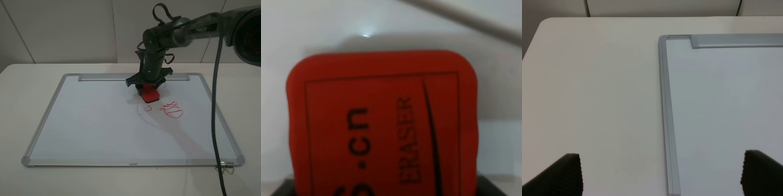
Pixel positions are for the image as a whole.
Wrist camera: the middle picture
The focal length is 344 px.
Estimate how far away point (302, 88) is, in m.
0.097
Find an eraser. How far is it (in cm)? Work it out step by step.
Pixel: (381, 141)
Endpoints: (290, 151), (477, 147)
Span in pixels = √((477 − 290)² + (151 − 147)²) = 187 px
Physical span ≈ 5.4 cm
Depth = focal length × physical span ÷ span in pixels = 344 × 5.4 ÷ 187 = 9.9 cm
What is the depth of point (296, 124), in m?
0.098
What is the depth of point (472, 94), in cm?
9.8
